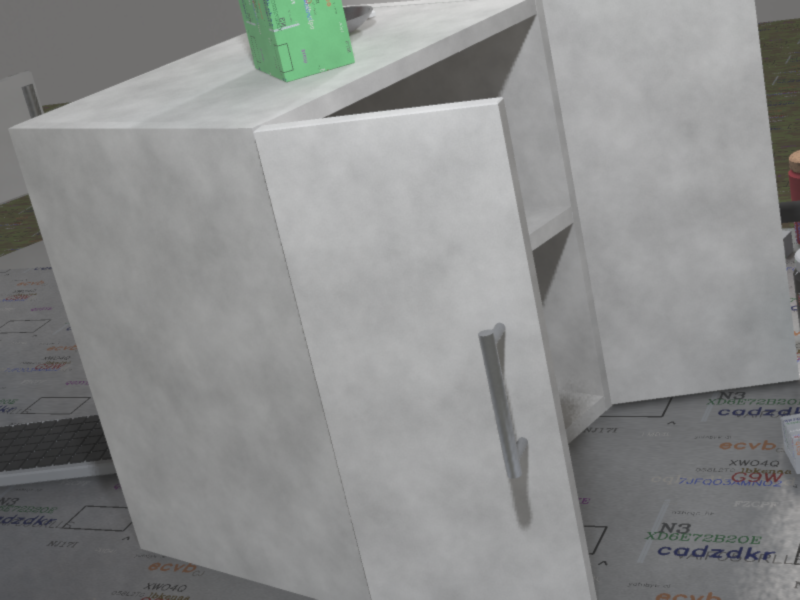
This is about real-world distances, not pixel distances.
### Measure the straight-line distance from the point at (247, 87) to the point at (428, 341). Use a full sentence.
The 3D distance between the point at (247, 87) and the point at (428, 341) comes to 0.28 m.

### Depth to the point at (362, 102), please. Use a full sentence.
Seen from the camera, the point at (362, 102) lies at a depth of 1.45 m.

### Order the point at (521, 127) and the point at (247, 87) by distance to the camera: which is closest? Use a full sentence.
In this photo, of the point at (521, 127) and the point at (247, 87), the one closer to the camera is the point at (247, 87).

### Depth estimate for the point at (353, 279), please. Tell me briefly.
The point at (353, 279) sits 1.04 m from the camera.

